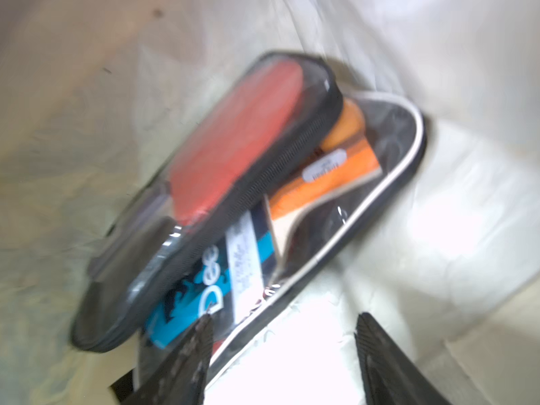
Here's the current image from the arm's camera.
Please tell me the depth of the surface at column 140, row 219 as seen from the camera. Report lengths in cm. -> 20.5 centimeters
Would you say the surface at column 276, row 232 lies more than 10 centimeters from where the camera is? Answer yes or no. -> Yes
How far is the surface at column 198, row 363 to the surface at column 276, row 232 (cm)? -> 8.9 centimeters
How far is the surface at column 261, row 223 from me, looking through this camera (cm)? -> 16.3 centimeters
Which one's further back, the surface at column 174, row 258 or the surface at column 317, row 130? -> The surface at column 174, row 258
